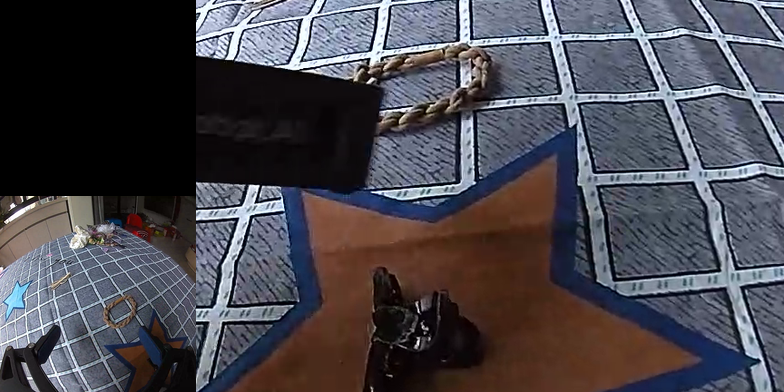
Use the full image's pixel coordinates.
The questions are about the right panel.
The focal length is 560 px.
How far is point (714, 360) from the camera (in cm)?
13.4
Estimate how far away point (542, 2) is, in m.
0.24
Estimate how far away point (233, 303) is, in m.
0.17
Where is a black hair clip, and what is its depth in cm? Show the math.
Location: (412, 344)
Opposite edges: (369, 344), (483, 355)
Span in the image = √((483 − 369)² + (355 − 344)²) = 115 px
Actual span ≈ 3.0 cm
Distance = focal length × actual span / span in the image = 560 × 3.0 / 115 = 14.6 cm
